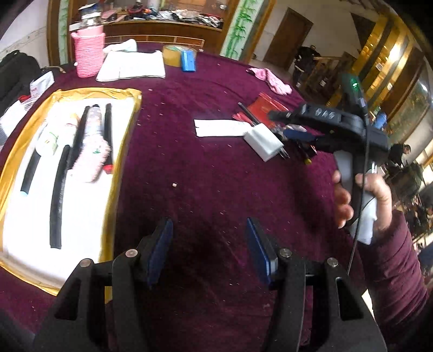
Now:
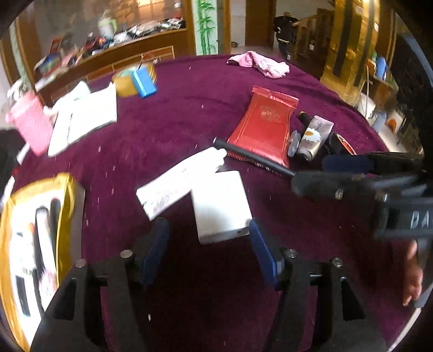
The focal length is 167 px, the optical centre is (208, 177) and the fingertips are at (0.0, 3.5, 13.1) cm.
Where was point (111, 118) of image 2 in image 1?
[160, 74]
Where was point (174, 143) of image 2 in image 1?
[206, 104]
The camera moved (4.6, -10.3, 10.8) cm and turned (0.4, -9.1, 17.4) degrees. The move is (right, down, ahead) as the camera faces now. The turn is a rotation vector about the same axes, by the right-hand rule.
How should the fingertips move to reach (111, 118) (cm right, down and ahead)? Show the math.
Same point in image 1: (160, 74)
Lens distortion: significant, but it mostly cancels in the depth
Corrected for the turn = (160, 74) rotated by (-0.4, 9.1, -17.4) degrees = (161, 94)
Parallax in x = 161 − 111 = 50 px
Pixels from centre = 161 − 208 = -47 px
Depth = (focal length × move right − pixels from centre × move ahead) / parallax = (167 × 4.6 − (-47) × 10.8) / 50 = (768.2 − (-507.6)) / 50 = 1275.8 / 50 = 25.5 cm
Right of the camera ≈ -17.7 cm
Down from the camera ≈ -11.0 cm
From the fingertips = (right, down, depth) − fingertips = (-17.7, -11.0, 25.5) − (0.0, 3.5, 13.1) = (-17.7, -14.5, 12.4) cm
Between the fingers? no
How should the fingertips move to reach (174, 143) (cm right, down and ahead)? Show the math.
Same point in image 1: (206, 104)
Lens distortion: too large to triangulate
Depth by eye ≈ 21.6 cm
Right of the camera ≈ -4.6 cm
Down from the camera ≈ -4.6 cm
From the fingertips = (right, down, depth) − fingertips = (-4.6, -4.6, 21.6) − (0.0, 3.5, 13.1) = (-4.6, -8.1, 8.5) cm
Between the fingers? no
